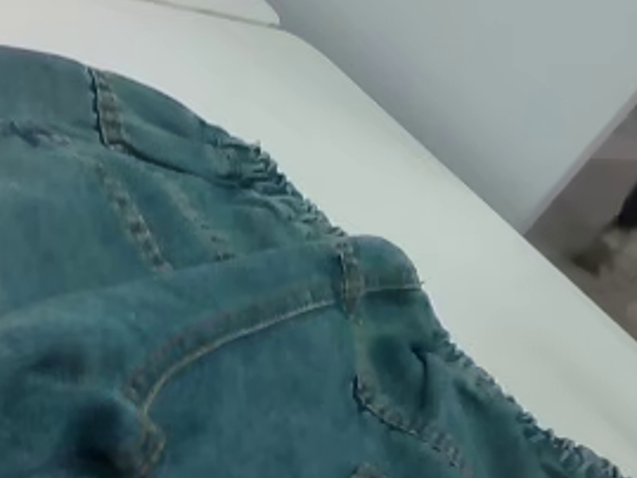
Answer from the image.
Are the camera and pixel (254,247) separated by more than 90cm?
No.
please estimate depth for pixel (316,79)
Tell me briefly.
85.9cm, roughly.
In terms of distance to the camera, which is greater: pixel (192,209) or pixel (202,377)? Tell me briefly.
Pixel (192,209), by depth.
